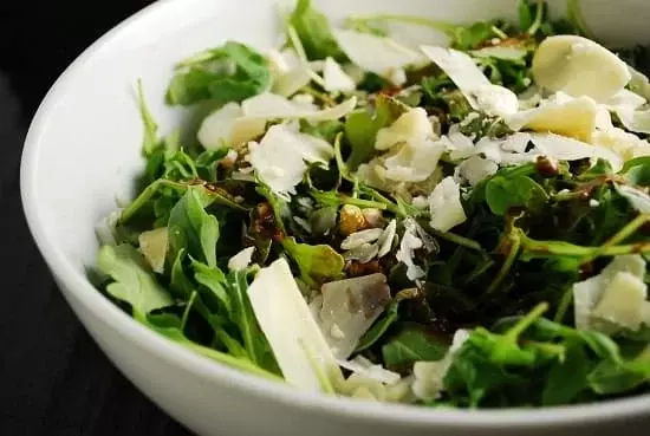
The bright green leaf at pixel (220, 76) has a width of 1.0 inches.
Seen from the camera, the white cheese flake at pixel (292, 329) lies at a depth of 20.9 inches.
Measured from the camera, the leaf stem at pixel (408, 20) is 28.2 inches away.
The straight-line distance between the white cheese flake at pixel (292, 329) and the leaf stem at pixel (408, 20) is 9.2 inches.
